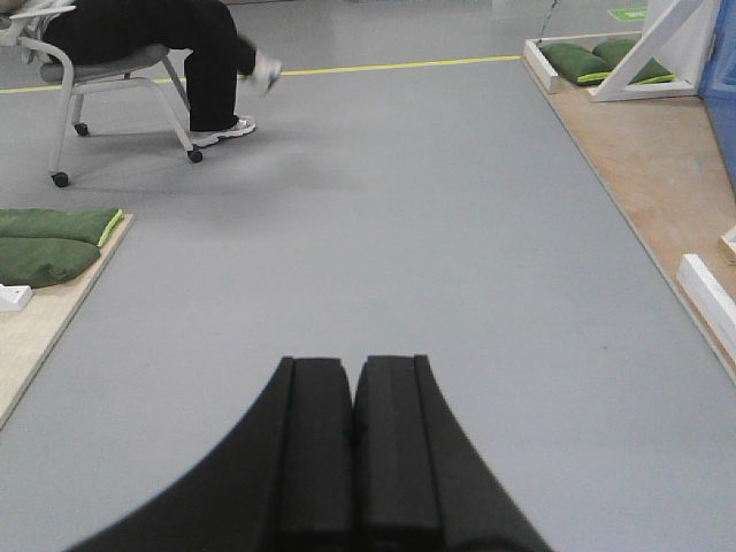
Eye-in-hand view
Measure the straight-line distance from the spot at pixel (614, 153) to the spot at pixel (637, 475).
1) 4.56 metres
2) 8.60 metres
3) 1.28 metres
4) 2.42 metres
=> 3) 1.28 metres
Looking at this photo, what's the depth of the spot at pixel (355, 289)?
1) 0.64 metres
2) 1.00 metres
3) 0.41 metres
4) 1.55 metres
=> 4) 1.55 metres
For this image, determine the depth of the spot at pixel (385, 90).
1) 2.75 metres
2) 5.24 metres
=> 1) 2.75 metres
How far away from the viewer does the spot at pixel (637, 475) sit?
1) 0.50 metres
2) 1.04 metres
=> 2) 1.04 metres
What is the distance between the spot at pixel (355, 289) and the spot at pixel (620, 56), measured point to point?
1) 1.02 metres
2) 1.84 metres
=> 2) 1.84 metres
